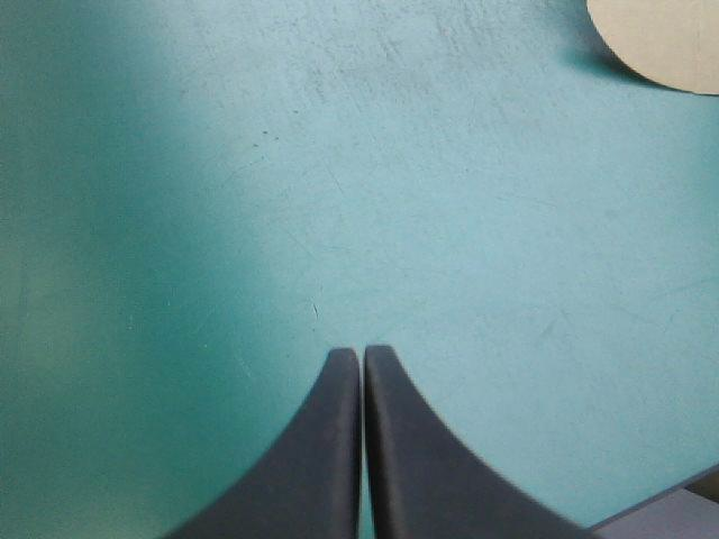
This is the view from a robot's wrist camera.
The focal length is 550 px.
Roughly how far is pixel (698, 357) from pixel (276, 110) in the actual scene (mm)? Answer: 335
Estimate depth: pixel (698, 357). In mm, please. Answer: 343
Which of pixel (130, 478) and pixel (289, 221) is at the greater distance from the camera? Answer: pixel (289, 221)
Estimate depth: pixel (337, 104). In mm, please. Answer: 436
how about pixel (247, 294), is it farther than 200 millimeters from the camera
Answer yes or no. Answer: Yes.
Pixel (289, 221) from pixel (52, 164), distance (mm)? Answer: 186
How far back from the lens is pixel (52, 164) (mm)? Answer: 418
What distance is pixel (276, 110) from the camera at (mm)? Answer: 436
